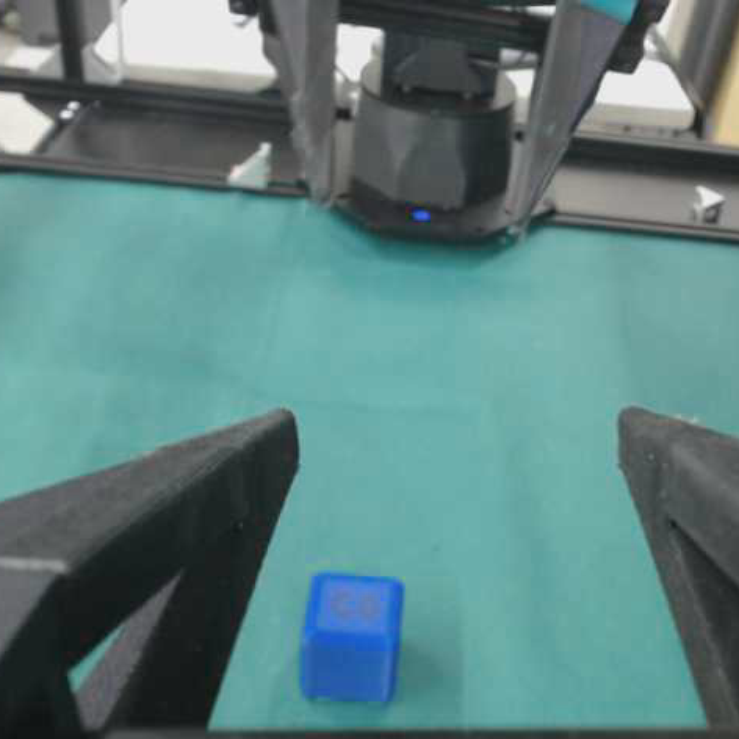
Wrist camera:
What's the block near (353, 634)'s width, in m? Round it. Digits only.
0.04
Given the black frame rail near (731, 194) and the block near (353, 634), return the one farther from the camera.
black frame rail
